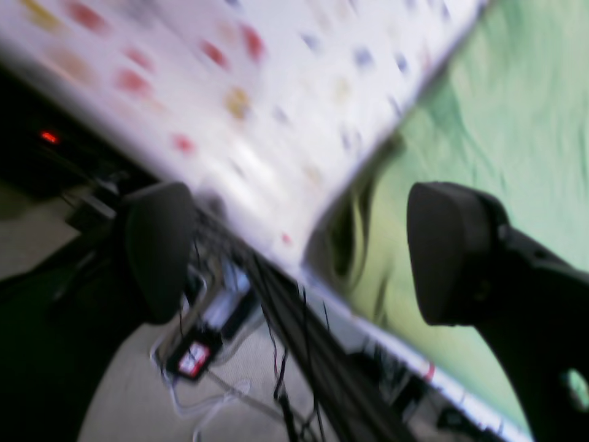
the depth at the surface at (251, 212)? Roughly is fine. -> Somewhere near 17 centimetres.
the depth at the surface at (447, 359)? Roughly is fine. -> Somewhere near 24 centimetres.
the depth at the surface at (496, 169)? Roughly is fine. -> Somewhere near 23 centimetres.
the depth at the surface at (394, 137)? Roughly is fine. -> Somewhere near 19 centimetres.
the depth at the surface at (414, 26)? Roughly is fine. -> Somewhere near 18 centimetres.
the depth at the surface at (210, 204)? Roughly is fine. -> Somewhere near 16 centimetres.
